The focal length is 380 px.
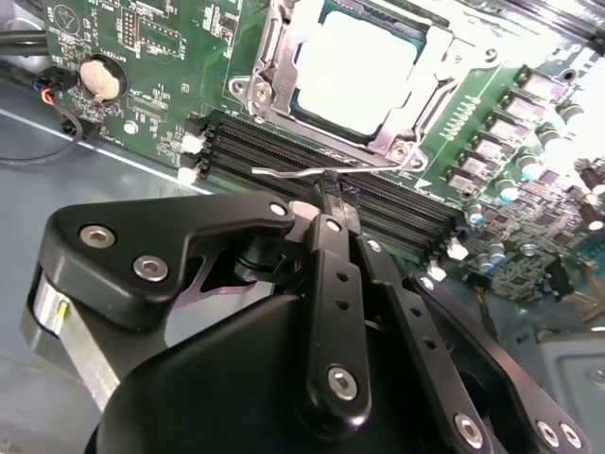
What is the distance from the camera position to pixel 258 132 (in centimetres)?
19.0

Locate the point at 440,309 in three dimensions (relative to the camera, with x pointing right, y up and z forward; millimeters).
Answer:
(41, -25, 108)

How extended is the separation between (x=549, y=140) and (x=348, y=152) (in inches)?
3.44

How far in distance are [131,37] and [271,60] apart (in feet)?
0.225

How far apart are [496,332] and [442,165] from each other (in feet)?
0.326

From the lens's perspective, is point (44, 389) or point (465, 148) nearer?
point (44, 389)

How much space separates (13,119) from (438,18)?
0.220 metres

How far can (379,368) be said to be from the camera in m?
0.079

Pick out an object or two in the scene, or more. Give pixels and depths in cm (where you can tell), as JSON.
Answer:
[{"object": "thin wire locking lever", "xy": [284, 173]}, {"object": "cpu cover", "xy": [427, 76], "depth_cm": 15.3}]

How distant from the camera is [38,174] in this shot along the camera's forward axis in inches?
7.31

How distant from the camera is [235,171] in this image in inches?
8.18

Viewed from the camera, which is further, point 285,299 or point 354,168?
point 354,168

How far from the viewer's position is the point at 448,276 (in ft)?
0.765

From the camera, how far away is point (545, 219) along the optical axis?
19.2 centimetres

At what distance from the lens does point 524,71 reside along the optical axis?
0.150 meters

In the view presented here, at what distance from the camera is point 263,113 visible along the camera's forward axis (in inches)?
7.05

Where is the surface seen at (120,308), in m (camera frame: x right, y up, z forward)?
(-0.032, -0.015, 0.066)

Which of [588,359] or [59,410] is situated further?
[588,359]
